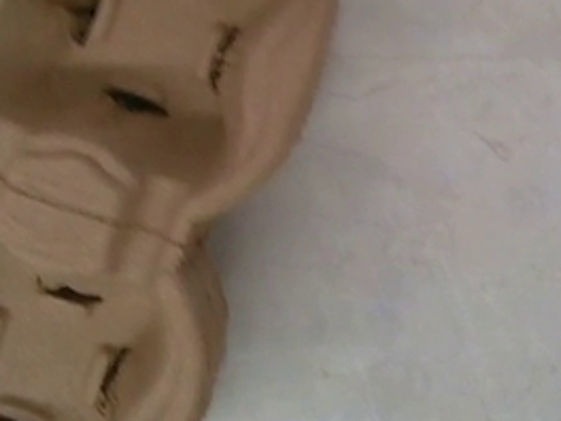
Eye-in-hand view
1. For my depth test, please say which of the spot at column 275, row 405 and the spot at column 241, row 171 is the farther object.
The spot at column 275, row 405.
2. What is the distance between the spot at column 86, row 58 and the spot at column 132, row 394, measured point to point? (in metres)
About 0.104 meters.
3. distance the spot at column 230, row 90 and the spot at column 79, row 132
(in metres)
About 0.045 meters.
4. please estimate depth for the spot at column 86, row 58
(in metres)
About 0.269 meters.
